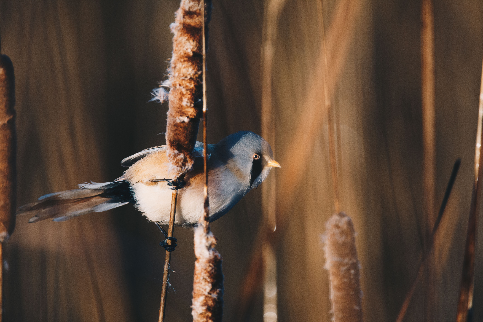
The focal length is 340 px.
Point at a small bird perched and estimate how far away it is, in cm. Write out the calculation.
Position in the image: (155, 191)
Opposite edges: (18, 214), (277, 162)
Size in pixels = √((277 − 18)² + (214 − 162)²) = 264 px
True size ≈ 15.2 cm
Distance = focal length × true size / size in pixels = 340 × 15.2 / 264 = 19.6 cm
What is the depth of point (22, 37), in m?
0.283
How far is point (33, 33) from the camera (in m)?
0.283
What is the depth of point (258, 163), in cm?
20.7
